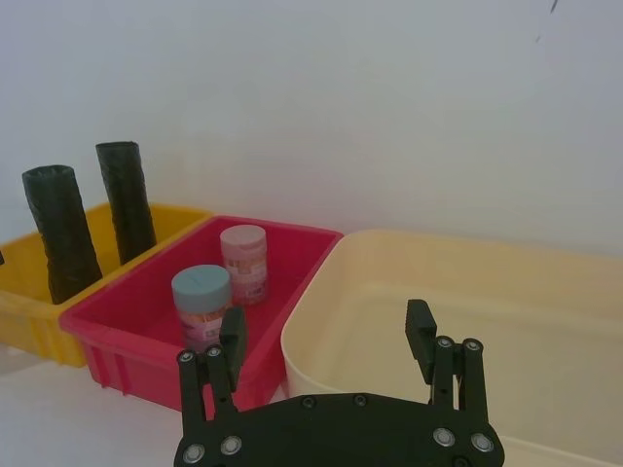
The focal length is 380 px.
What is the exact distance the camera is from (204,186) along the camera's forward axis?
21.86 inches

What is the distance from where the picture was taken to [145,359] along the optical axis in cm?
26.7

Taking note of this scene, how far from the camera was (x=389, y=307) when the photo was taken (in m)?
0.425

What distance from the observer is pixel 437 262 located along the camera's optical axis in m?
0.425

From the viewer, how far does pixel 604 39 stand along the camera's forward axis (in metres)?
0.333

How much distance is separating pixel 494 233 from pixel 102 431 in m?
0.425

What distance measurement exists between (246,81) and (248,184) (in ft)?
0.440

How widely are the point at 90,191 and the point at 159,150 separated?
0.177 m

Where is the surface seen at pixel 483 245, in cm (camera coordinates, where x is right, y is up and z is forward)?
(18.1, -1.3, 40.6)

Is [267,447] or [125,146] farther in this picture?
[125,146]

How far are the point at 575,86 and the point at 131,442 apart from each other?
0.481 m

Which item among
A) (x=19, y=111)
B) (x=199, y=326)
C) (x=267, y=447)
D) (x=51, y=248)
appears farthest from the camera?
(x=19, y=111)

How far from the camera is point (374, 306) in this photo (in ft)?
1.402

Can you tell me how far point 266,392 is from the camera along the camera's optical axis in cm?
28.7

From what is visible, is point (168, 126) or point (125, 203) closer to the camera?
point (125, 203)

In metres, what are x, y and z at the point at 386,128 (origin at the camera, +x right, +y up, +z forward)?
(0.084, 0.120, 0.436)

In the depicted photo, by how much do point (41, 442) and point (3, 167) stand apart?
616 millimetres

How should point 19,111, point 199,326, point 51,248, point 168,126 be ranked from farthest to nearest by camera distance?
point 19,111 → point 168,126 → point 51,248 → point 199,326

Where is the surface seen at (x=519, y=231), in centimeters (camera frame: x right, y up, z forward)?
(23.2, 0.3, 42.9)

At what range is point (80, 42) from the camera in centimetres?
53.5

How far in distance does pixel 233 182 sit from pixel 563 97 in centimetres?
39.6

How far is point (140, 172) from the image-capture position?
1.454 feet
